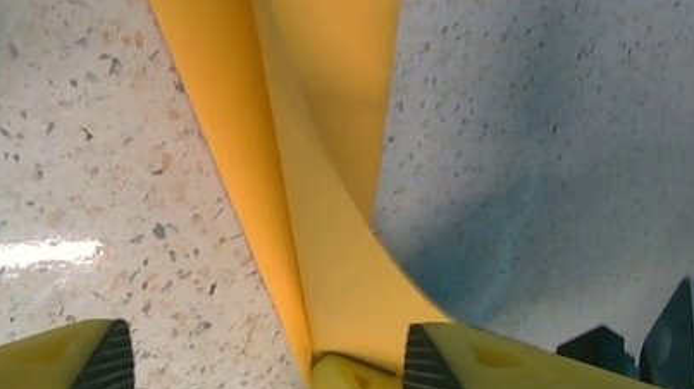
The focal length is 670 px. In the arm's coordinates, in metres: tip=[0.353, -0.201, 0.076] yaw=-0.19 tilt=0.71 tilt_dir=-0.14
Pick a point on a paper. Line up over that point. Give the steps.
Paper: at (279, 30)
Spot straight below the gripper: (65, 171)
Error right in the picture ≈ 0.052 m
Error up in the picture ≈ 0.021 m
Picture right, in the arm's axes = (cos(yaw), sin(yaw)) = (cos(-0.19), sin(-0.19)) = (0.982, -0.189)
Picture up, in the arm's axes = (-sin(yaw), cos(yaw)) = (0.189, 0.982)
Move = error right × picture right + error up × picture up = 0.052 × (0.982, -0.189) + 0.021 × (0.189, 0.982) = (0.055, 0.011) m
New position = tip + move = (0.353, -0.201) + (0.055, 0.011) = (0.408, -0.190) m
Length of the move = √(0.055² + 0.011²) = 0.056 m
Already lined up (within 0.02 m)? 0.056 ≥ 0.02, so no
